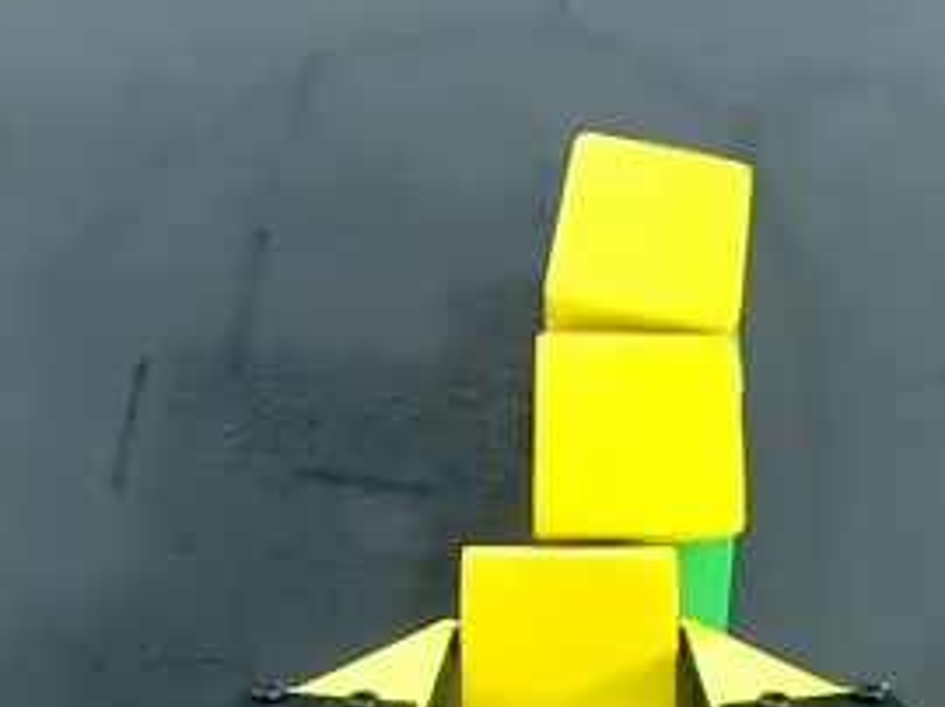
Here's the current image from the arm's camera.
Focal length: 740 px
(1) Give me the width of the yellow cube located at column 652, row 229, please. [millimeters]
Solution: about 30 mm
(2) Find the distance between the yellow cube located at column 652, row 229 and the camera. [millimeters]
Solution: about 116 mm
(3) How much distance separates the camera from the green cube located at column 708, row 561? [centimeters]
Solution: about 12 cm
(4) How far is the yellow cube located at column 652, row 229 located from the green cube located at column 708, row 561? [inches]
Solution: about 2 in
